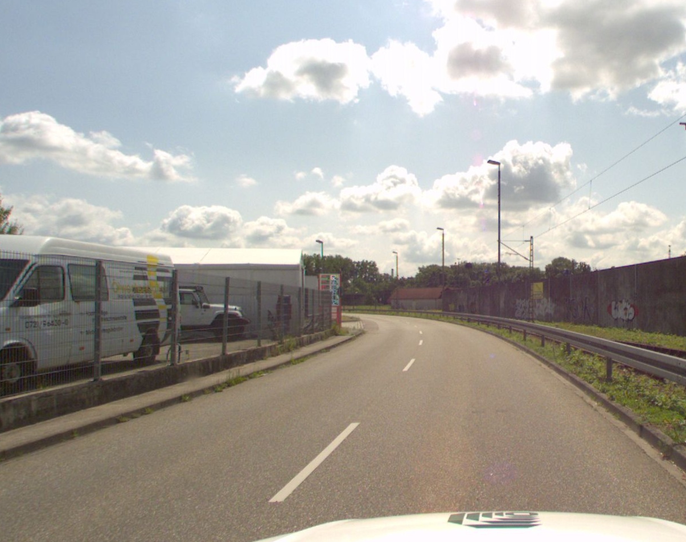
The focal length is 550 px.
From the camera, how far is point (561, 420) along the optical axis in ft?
20.7

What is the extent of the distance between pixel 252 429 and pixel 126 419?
2.38m

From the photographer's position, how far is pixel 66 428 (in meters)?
7.96

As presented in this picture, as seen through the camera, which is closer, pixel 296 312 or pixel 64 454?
pixel 64 454

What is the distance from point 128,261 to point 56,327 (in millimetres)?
2823

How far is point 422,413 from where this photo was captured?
7483 mm

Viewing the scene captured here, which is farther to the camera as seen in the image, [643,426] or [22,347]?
[22,347]

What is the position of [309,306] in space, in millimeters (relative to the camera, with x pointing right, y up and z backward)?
(-1115, -1451, -23702)

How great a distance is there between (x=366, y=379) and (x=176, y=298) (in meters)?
4.14

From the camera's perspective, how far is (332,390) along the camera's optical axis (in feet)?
33.2

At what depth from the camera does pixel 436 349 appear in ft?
58.4

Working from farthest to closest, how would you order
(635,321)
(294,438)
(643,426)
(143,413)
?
(635,321) > (143,413) > (294,438) > (643,426)

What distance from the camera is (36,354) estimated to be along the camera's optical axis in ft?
32.8

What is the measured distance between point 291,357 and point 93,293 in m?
7.54

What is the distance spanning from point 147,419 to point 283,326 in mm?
11072

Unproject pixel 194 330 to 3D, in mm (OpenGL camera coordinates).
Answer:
(-2986, -1293, -13053)

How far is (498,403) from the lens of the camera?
7786 millimetres

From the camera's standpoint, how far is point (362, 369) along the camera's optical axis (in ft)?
43.3

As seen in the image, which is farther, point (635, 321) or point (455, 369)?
point (635, 321)

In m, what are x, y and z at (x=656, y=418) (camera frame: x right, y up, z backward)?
(3.56, -1.66, -5.58)

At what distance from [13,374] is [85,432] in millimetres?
2075

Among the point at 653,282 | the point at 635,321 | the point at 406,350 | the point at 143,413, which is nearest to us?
the point at 143,413

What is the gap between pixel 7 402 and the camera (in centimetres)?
813
